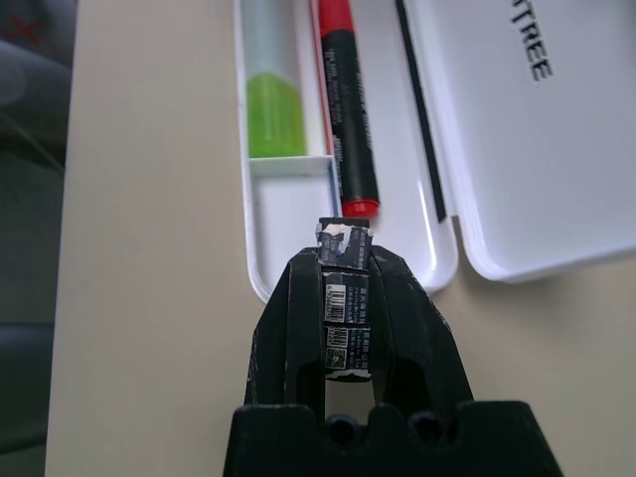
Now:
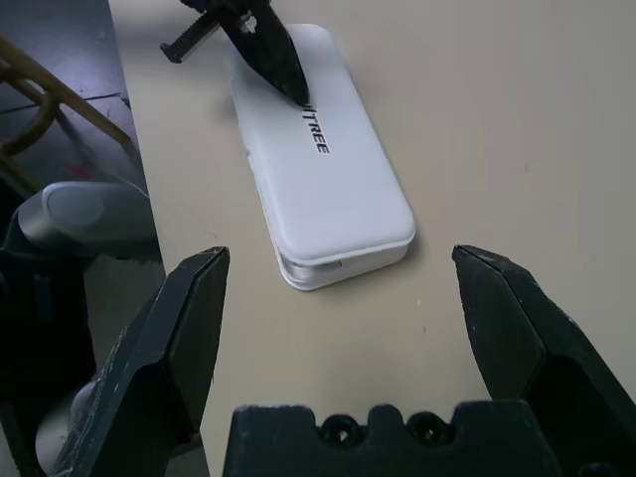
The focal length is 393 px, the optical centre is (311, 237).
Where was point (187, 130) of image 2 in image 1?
[167, 13]
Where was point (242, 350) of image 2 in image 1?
[161, 392]
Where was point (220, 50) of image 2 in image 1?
out of view
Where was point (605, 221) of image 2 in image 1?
out of view
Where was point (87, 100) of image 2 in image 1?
out of view
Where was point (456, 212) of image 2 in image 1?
hidden
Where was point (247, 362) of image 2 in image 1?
[164, 413]
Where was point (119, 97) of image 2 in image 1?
out of view
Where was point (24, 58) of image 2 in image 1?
out of view
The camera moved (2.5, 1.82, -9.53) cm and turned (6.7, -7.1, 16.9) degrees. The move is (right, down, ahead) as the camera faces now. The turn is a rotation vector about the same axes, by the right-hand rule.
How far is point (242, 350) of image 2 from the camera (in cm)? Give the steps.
Match in image 1: (161, 392)
Lens distortion: small
Corrected for the turn = (161, 392) rotated by (-6.7, 7.1, -16.9) degrees = (266, 473)
Disparity in y = 473 - 350 = 123 px
Pixels from centre = 473 - 237 = 236 px
Depth = (focal length * move down - pixels from centre * move ahead) / disparity = (393 * 1.82 - 236 * (-9.53)) / 123 = (715.26 - (-2249.08)) / 123 = 2964.34 / 123 = 24.1 cm
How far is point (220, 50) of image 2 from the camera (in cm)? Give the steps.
Match in image 1: out of view, so can't triangulate
Estimated depth ≈ 34.2 cm
